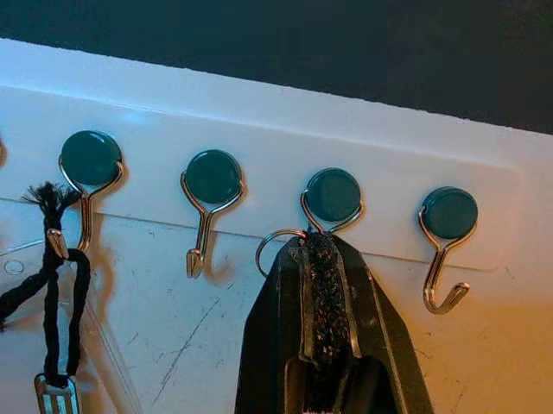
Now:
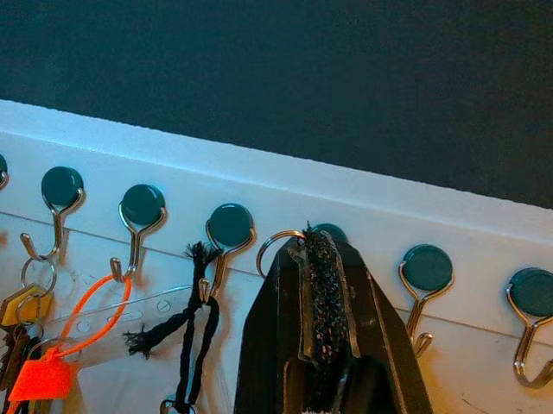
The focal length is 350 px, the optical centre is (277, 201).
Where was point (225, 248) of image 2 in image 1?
[88, 190]
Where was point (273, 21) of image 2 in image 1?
out of view
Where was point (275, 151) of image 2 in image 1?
[142, 58]
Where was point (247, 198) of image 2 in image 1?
[111, 123]
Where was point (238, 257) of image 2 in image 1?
[107, 199]
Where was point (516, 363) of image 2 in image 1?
[426, 290]
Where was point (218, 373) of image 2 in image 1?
[99, 335]
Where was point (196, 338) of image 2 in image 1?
[64, 301]
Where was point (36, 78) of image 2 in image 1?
out of view
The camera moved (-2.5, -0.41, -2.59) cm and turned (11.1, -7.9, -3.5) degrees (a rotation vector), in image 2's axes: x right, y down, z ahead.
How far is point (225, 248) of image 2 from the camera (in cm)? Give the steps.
In image 1: (88, 190)
Lens distortion: small
Without the rotation = (88, 190) rotated by (-11.1, 7.9, 3.5) degrees = (144, 247)
Shift in x = 144 - 225 = -81 px
Pixels from centre = 144 - 277 = -133 px
Depth = (focal length · move right - pixels from centre · move ahead) / shift = (350 · (-2.5) - (-133) · (-2.59)) / (-81) = (-875 - 344.47) / (-81) = -1219.47 / (-81) = 15.1 cm
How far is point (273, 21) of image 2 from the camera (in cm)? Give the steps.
In image 1: out of view, so can't triangulate
Depth ≈ 16.0 cm
